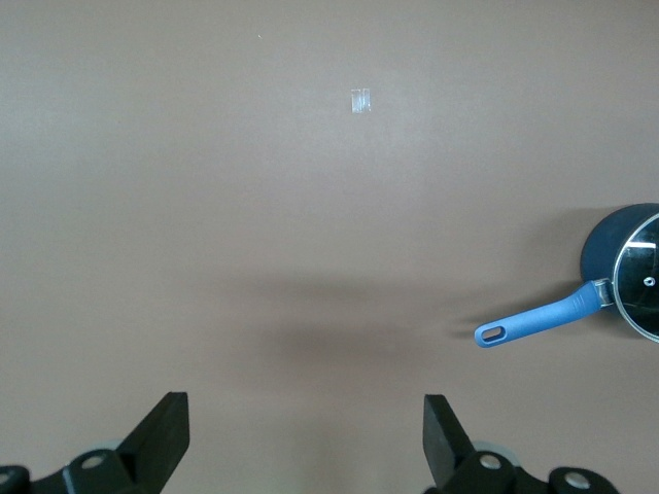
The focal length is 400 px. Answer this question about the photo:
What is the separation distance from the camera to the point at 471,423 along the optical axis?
588mm

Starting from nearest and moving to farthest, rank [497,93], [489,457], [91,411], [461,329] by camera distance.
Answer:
1. [489,457]
2. [497,93]
3. [461,329]
4. [91,411]

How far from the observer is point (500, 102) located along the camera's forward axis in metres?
0.518

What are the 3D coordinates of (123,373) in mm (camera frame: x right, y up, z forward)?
(-325, -189, 615)

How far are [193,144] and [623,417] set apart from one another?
0.726m

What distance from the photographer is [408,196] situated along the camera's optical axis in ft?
1.787

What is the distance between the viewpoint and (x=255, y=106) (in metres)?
0.540

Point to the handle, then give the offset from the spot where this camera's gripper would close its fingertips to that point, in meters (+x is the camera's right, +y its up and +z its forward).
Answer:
(536, 321), offset (0.248, -0.019, 0.297)

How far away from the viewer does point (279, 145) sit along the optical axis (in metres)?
0.546

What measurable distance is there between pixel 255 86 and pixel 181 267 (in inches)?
10.83

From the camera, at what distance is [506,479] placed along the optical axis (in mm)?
98

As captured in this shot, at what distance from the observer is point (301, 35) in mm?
522

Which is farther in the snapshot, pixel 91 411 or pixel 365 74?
pixel 91 411

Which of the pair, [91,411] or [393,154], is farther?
[91,411]

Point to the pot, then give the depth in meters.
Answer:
[633, 270], 0.463 meters

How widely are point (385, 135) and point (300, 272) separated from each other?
22.2cm

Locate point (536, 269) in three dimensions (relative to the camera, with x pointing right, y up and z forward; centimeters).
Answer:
(28.2, -2.4, 54.8)

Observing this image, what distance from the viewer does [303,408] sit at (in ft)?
1.979

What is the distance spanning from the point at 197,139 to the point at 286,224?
17.1 cm
